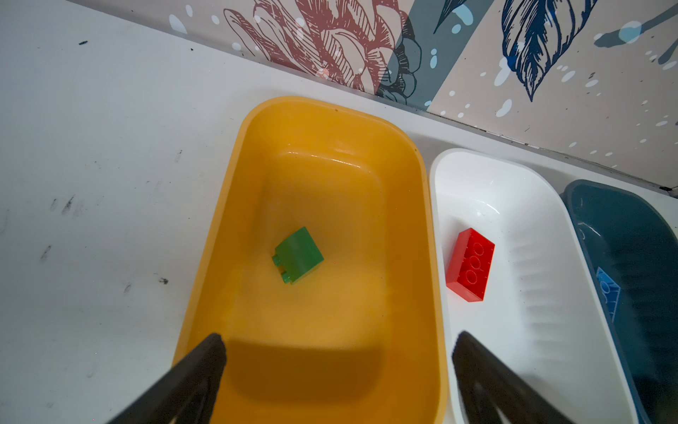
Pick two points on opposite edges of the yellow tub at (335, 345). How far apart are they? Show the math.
True size ≈ 16.3 cm
Edges: (201, 260), (435, 260)
Apparent size = 435 - 201 = 234 px
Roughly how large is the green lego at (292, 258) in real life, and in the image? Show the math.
True size ≈ 3.5 cm
Edges: (280, 267), (314, 243)
Apparent size = √((314 - 280)² + (267 - 243)²) = 42 px
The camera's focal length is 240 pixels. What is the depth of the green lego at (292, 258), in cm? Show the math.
Distance from the camera = focal length × true size / apparent size = 240 × 3.5 / 42 = 20.0 cm
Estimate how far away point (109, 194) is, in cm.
20.5
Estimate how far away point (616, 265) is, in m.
0.319
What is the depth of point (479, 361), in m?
0.078
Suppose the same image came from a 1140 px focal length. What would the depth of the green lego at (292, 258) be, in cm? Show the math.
Distance from the camera = focal length × true size / apparent size = 1140 × 3.5 / 42 = 95.0 cm
